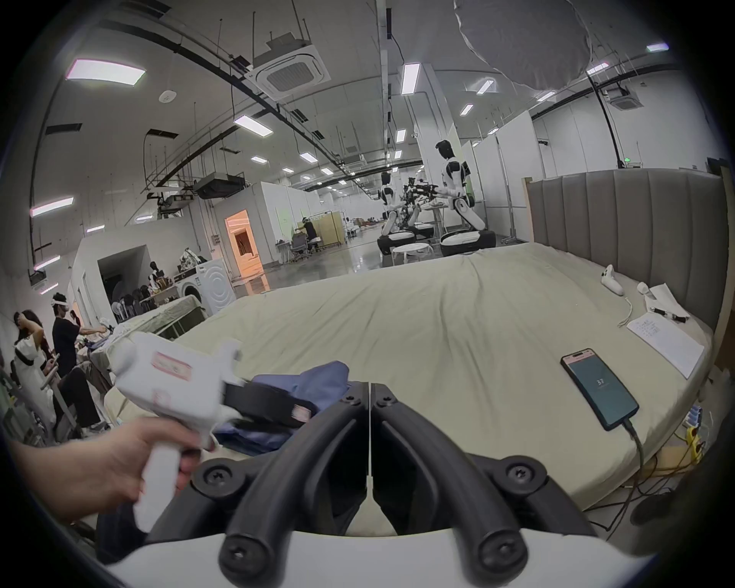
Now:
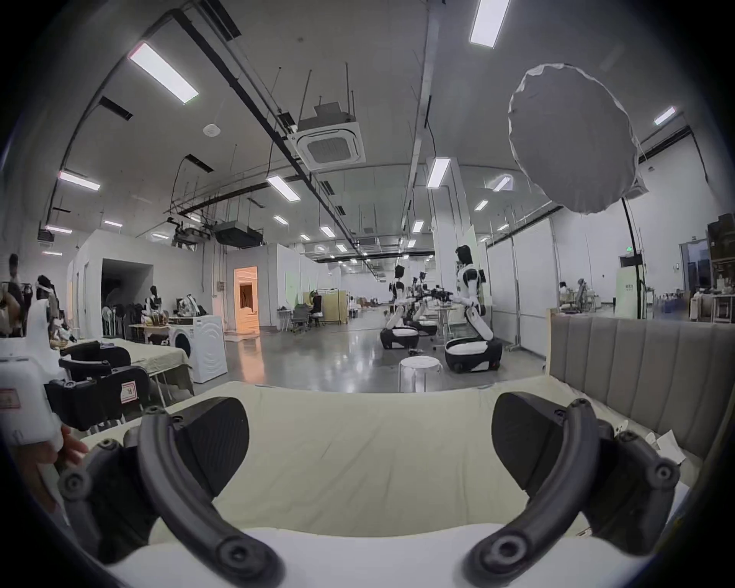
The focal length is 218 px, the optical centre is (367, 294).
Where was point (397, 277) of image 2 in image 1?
[385, 183]
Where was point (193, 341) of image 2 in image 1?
[201, 288]
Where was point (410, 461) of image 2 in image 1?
[392, 302]
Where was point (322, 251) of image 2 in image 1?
[308, 180]
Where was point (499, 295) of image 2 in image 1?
[491, 192]
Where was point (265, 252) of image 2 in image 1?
[250, 193]
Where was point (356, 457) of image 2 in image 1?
[344, 308]
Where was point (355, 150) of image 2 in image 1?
[317, 71]
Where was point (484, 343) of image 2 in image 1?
[476, 233]
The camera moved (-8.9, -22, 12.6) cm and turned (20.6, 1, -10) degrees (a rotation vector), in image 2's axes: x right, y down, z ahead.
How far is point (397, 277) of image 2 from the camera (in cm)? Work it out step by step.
In image 1: (385, 183)
Lens distortion: too large to triangulate
Estimated depth ≈ 418.7 cm
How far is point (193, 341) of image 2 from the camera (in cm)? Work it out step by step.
In image 1: (201, 288)
Lens distortion: too large to triangulate
Estimated depth ≈ 206.6 cm
